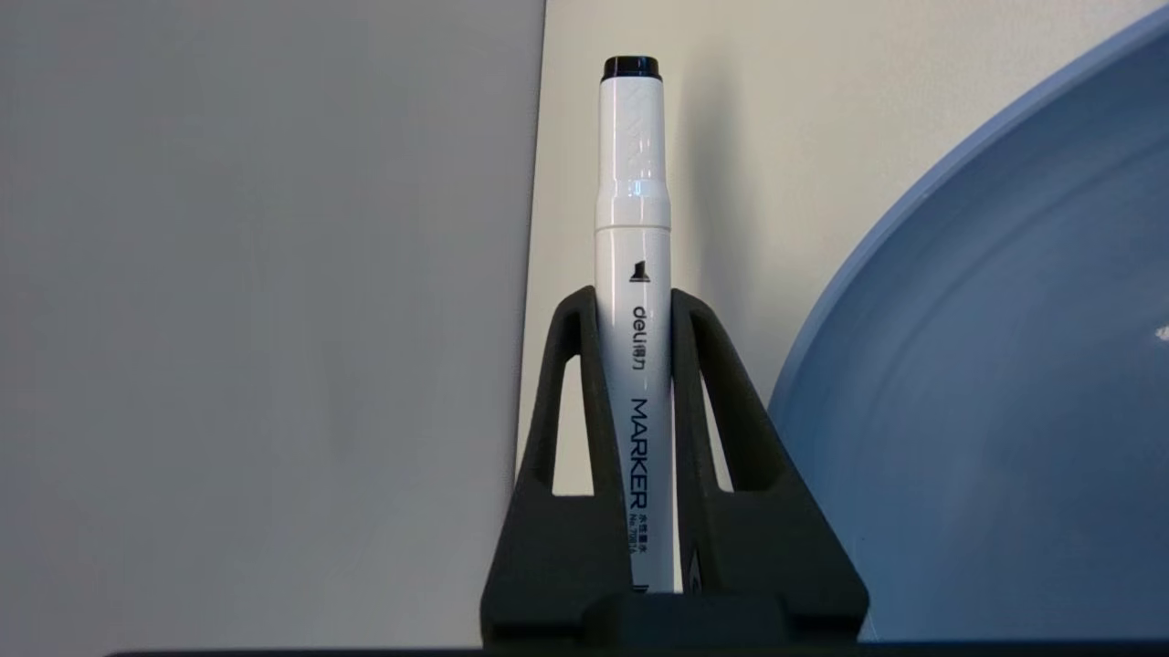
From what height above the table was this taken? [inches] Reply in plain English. It's 5.4 inches up.
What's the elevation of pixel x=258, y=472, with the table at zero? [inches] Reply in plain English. Its height is 3.6 inches.
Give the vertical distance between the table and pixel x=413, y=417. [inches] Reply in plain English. Its height is 1.5 inches.
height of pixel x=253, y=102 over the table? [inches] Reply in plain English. It's 3.0 inches up.
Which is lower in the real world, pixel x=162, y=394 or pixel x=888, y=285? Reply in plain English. Pixel x=888, y=285 is lower.
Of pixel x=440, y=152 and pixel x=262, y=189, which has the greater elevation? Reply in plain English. Pixel x=262, y=189 is higher.
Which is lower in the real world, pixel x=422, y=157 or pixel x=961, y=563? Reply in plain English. Pixel x=961, y=563 is lower.
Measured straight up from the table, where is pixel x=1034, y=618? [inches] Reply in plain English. It's 0.0 inches up.
